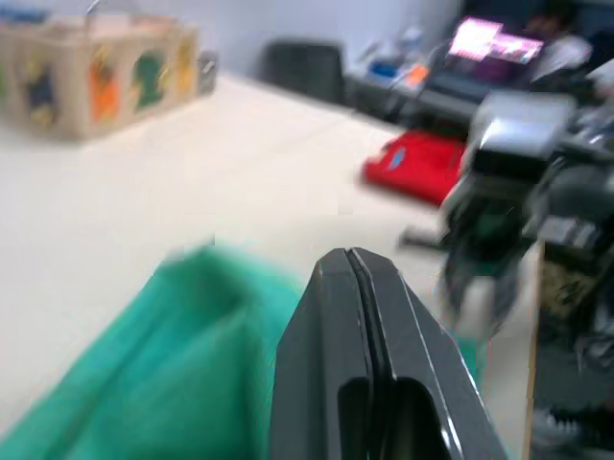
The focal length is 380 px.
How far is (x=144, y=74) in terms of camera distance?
21.50 inches

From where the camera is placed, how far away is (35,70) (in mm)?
463

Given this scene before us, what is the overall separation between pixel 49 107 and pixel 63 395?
1.403ft

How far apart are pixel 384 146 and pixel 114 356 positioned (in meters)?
0.498

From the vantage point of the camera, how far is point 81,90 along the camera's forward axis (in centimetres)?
46.0

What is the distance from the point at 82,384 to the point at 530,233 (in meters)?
0.256

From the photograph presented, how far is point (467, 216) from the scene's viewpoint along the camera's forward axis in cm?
22.6

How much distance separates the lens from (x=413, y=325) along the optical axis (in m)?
0.065

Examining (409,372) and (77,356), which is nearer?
(409,372)

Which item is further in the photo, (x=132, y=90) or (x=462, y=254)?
(x=132, y=90)

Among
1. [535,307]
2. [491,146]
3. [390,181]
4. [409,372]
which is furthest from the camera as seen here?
[390,181]

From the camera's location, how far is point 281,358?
2.49 inches

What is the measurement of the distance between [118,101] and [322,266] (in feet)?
1.787

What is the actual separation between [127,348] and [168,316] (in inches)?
1.16

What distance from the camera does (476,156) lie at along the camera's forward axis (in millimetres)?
208

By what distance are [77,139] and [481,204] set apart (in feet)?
1.477

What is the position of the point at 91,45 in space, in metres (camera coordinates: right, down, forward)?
(-0.258, -0.220, 0.447)

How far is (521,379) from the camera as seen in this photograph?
0.273m

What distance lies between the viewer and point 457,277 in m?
0.243

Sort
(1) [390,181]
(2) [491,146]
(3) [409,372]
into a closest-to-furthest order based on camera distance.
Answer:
1. (3) [409,372]
2. (2) [491,146]
3. (1) [390,181]

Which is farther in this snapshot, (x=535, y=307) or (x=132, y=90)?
(x=132, y=90)

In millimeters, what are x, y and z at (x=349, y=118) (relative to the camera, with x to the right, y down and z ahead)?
(81, -211, 718)

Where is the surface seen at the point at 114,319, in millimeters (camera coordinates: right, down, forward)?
(-122, 57, 238)
